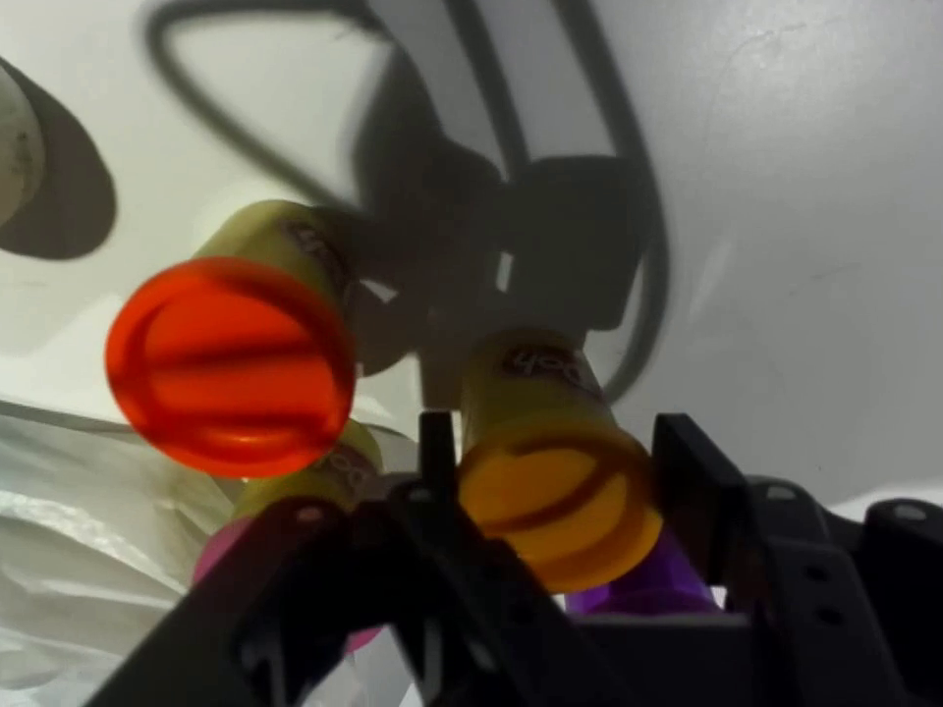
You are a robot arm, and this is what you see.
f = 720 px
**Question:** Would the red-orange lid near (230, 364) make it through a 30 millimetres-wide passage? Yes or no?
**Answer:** No.

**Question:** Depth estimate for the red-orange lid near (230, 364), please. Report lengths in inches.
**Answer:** 6 inches.

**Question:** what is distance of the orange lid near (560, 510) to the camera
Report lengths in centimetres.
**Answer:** 16 centimetres.

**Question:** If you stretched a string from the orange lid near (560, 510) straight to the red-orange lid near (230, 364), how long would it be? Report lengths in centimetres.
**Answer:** 8 centimetres.

